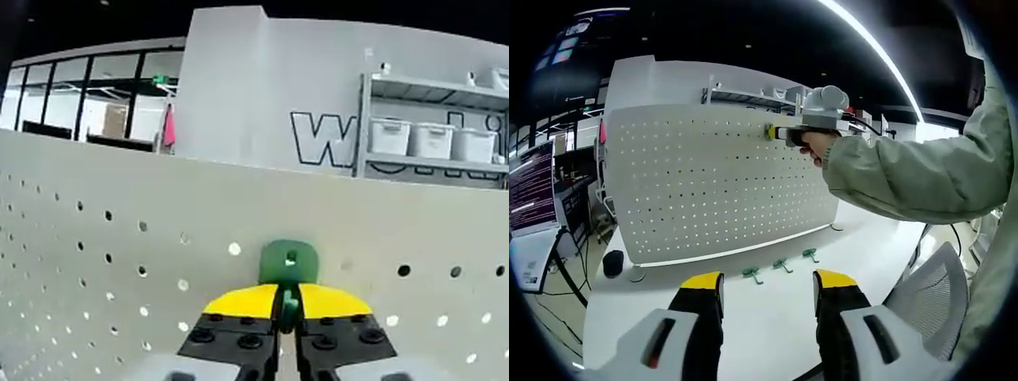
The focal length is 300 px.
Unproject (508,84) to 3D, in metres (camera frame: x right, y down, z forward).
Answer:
(2.034, -0.770, 1.669)

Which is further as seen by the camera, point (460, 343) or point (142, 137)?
point (142, 137)

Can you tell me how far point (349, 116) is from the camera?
97.43 inches

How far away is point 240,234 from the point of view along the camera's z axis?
5.21 inches

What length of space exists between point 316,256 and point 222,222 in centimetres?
4.4

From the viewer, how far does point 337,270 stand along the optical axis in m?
0.122

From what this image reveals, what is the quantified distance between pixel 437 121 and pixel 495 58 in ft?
3.321

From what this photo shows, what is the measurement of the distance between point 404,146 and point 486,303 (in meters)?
1.969

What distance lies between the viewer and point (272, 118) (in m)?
2.627

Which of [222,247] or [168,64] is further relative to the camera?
[168,64]

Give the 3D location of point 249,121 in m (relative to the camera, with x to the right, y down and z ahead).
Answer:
(-0.046, -0.602, 2.596)

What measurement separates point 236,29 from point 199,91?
69.5cm

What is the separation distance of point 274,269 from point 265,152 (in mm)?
2561

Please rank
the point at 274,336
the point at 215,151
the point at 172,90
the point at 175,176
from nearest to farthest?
the point at 274,336
the point at 175,176
the point at 215,151
the point at 172,90

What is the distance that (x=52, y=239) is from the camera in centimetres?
17.1

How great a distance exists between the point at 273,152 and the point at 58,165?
8.258ft

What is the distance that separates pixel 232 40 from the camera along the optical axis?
8.353 ft

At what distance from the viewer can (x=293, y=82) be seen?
2.567 m

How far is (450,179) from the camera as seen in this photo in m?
2.268

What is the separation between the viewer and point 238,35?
99.70 inches

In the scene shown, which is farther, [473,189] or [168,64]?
[168,64]

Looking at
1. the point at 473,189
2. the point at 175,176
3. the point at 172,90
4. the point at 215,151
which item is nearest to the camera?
the point at 473,189

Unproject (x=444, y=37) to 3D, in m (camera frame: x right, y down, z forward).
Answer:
(1.816, -1.416, 2.191)
